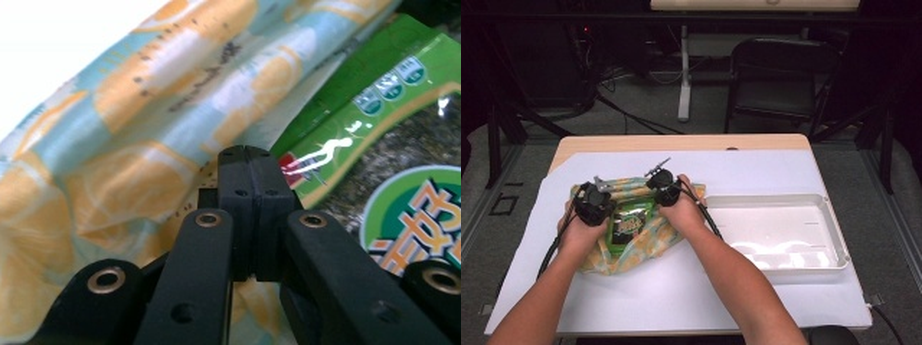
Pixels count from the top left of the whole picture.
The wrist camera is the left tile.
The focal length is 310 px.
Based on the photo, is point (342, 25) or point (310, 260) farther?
point (342, 25)

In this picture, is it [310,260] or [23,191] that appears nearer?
[310,260]

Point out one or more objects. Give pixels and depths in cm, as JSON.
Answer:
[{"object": "packet", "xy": [422, 144], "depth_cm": 10.9}, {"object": "cloth", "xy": [134, 129], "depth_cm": 10.5}]

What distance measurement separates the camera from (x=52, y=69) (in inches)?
7.09

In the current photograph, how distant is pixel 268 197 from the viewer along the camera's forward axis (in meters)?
0.079

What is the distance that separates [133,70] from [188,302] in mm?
80

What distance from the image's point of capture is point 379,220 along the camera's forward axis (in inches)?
4.04

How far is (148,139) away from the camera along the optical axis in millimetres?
105

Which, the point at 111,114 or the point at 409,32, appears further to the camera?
the point at 409,32

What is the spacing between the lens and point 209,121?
4.25 inches

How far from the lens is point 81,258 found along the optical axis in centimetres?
9.3

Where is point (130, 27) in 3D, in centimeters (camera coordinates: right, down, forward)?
(-5.9, -8.5, 18.1)

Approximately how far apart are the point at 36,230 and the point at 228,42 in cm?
9.0

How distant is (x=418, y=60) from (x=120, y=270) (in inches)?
4.79

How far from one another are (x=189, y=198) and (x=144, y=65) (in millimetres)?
47

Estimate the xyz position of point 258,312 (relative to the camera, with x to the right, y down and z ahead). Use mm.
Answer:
(8, 40, 88)

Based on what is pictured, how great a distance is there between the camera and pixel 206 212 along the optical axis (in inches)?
3.03

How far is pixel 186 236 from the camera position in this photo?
0.068 m
